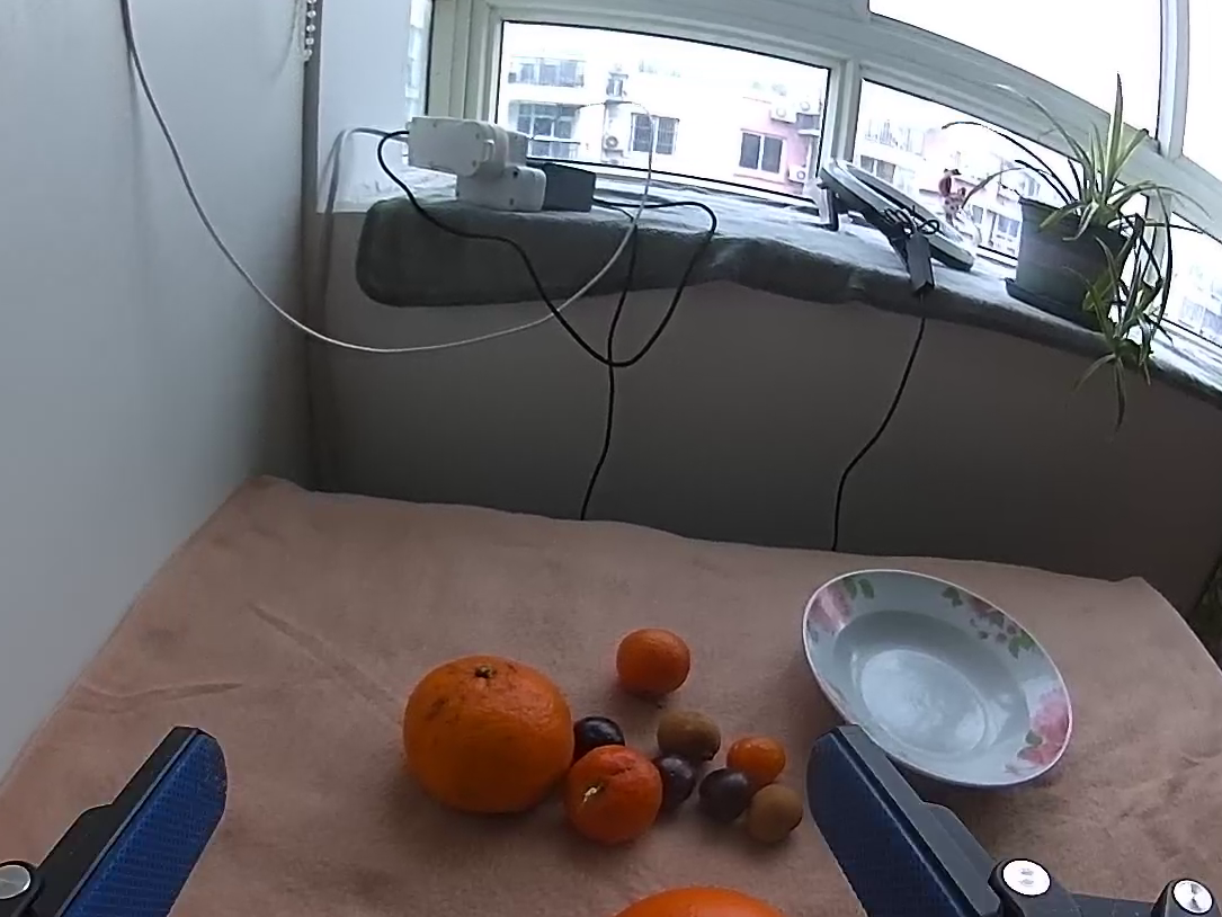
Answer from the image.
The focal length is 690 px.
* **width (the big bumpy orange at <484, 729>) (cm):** 7
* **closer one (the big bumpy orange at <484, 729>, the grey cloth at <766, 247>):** big bumpy orange
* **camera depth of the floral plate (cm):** 37
